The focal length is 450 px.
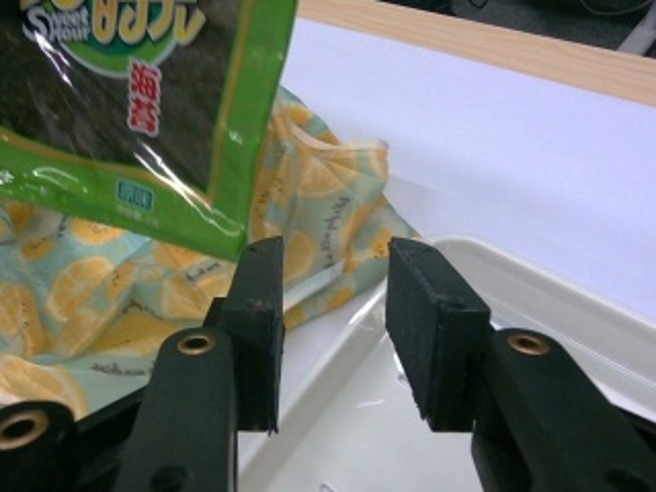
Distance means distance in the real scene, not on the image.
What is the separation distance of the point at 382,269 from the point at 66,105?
178 mm

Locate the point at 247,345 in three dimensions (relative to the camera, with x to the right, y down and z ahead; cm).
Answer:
(-1.3, 1.6, 7.3)

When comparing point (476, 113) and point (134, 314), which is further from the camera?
point (476, 113)

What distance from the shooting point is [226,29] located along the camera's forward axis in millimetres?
119

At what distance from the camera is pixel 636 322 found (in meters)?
0.198

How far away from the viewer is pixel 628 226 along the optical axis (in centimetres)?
27.1

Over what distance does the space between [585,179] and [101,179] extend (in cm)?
28.4

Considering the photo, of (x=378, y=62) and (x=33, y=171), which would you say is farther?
(x=378, y=62)

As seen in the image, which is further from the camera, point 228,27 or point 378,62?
point 378,62

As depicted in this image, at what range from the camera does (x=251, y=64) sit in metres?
0.122

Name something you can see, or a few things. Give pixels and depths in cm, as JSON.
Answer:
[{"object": "lemon-print cloth bag", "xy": [50, 308], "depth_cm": 27.4}, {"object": "white tray", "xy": [581, 318], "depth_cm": 21.5}, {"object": "packet", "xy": [111, 103], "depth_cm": 13.2}]

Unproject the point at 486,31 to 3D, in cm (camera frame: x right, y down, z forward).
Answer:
(15.2, -20.6, 43.7)

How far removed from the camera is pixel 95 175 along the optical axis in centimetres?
14.3

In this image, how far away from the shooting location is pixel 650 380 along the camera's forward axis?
8.37 inches

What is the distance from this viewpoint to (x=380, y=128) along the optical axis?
0.346 meters

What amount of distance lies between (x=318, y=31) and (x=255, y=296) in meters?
0.428

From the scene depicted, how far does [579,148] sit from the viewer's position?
1.020 feet

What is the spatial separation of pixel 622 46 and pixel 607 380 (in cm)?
149.6
